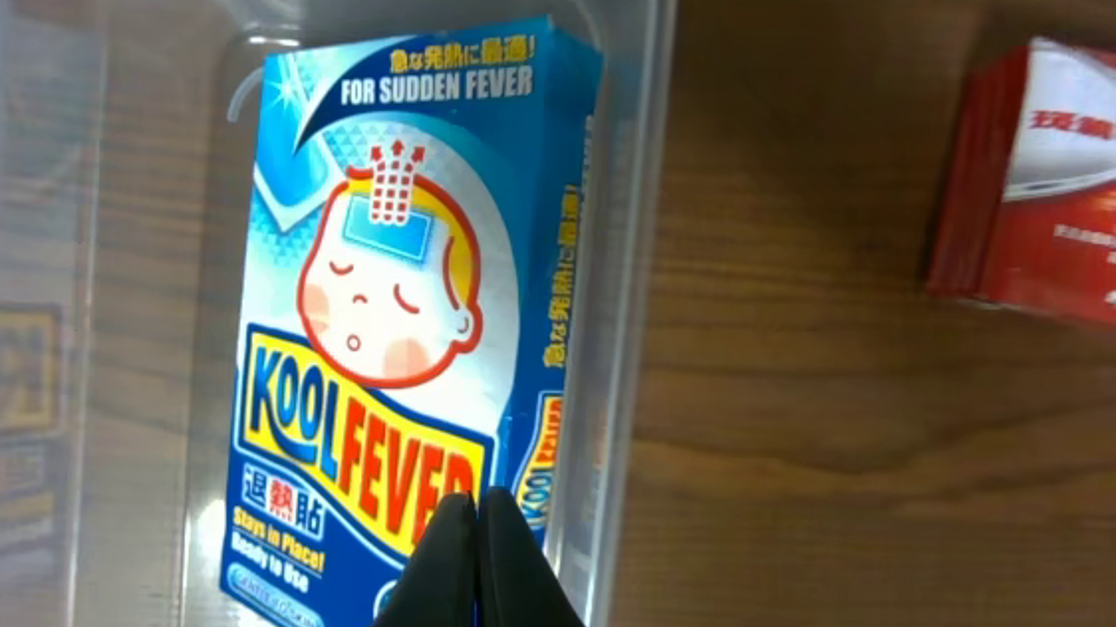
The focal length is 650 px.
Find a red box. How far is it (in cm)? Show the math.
Position in the image: (1025, 245)
Endpoints: (1020, 308), (1065, 46)
Size in the image = sqrt((1065 - 1020)^2 + (308 - 46)^2) = 266 px
True size ≈ 8.4 cm
Distance = focal length * true size / size in the image = 650 * 8.4 / 266 = 20.5 cm
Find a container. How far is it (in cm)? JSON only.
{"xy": [126, 30], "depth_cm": 21.2}
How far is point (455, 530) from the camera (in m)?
0.078
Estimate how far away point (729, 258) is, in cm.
23.4
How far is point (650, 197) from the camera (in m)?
0.231
